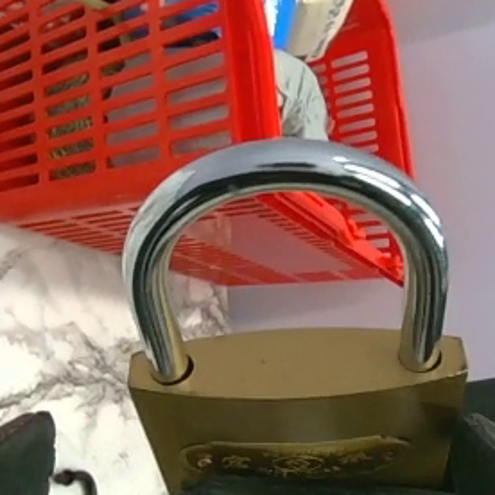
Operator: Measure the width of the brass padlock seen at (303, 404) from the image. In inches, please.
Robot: 2
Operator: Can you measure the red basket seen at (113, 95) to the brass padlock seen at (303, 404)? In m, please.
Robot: 0.37
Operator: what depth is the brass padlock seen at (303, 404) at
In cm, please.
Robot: 14
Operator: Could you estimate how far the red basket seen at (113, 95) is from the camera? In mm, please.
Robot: 447
